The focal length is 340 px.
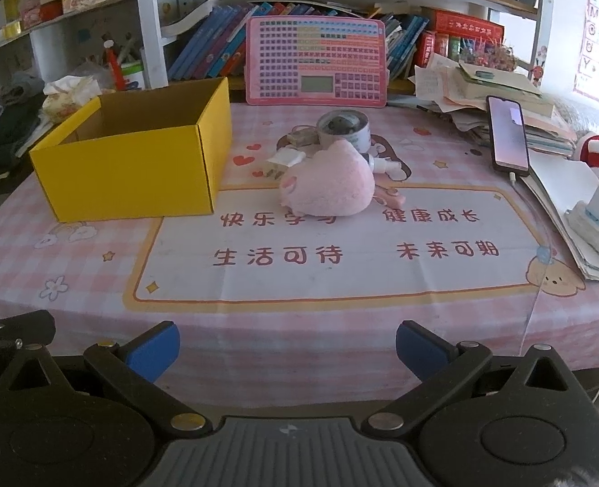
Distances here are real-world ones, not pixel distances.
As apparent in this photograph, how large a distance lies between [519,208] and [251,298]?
0.41 m

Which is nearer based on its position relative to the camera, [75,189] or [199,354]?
[199,354]

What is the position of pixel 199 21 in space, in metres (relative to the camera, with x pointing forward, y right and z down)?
(0.644, -0.230, -0.524)

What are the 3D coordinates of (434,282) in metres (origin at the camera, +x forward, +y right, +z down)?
(0.326, 0.139, 0.040)

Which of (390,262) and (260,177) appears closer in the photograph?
(390,262)

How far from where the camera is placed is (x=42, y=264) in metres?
0.33

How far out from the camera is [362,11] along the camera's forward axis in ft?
2.21

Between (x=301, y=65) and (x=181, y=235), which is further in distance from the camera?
(x=301, y=65)

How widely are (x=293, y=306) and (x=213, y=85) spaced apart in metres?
0.38

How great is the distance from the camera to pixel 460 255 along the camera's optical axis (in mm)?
354

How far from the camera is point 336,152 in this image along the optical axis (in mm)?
368

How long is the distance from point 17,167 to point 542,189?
3.260 feet

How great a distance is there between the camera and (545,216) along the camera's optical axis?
16.39 inches

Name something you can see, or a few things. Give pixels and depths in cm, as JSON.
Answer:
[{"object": "pink checked tablecloth", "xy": [343, 314], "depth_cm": 29.8}, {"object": "pink plush toy", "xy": [327, 183], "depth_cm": 36.1}, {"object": "tape roll", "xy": [343, 126], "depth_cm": 48.9}]

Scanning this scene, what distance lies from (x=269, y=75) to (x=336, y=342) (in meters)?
0.61

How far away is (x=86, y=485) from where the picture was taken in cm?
3.3

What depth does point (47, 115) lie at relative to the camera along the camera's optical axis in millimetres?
594

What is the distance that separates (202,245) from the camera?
0.36 metres
